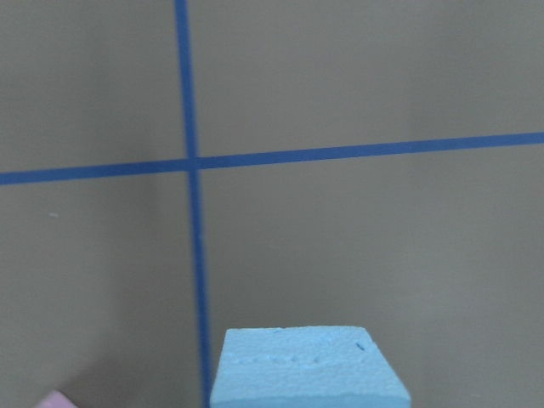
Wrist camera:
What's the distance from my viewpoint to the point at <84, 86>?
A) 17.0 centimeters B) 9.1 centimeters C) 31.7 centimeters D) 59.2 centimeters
C
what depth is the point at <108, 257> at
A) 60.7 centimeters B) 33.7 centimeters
B
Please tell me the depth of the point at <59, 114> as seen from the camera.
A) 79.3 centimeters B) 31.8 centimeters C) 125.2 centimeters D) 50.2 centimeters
B
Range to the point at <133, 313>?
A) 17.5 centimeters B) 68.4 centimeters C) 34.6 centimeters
C
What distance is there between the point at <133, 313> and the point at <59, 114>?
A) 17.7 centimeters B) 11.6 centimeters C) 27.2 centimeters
A
